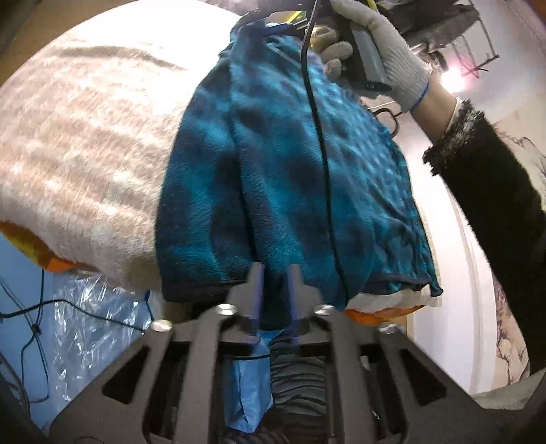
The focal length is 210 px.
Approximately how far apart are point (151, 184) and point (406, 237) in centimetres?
37.9

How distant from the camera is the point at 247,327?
0.073 metres

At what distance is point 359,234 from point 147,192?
18.6 centimetres

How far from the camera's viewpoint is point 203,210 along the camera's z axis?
4.97 inches

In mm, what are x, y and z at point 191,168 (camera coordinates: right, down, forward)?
(-54, -33, 131)

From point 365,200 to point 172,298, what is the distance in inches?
9.90

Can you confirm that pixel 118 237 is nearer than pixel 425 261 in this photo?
Yes

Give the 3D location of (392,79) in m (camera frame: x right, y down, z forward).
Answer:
(0.117, -0.135, 0.147)

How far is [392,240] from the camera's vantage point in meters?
0.269

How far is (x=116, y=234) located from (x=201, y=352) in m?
0.088

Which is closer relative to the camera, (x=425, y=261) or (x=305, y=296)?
(x=305, y=296)

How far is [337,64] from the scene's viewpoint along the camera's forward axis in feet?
0.555

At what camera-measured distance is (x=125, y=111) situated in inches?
4.94

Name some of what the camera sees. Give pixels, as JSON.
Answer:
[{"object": "black cable", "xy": [324, 164]}, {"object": "beige fuzzy blanket", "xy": [89, 164]}]

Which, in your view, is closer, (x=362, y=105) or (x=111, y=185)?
(x=111, y=185)

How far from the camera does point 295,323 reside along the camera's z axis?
7.3 centimetres

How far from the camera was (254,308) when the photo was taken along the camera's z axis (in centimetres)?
8.0

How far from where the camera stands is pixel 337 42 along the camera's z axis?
148 millimetres
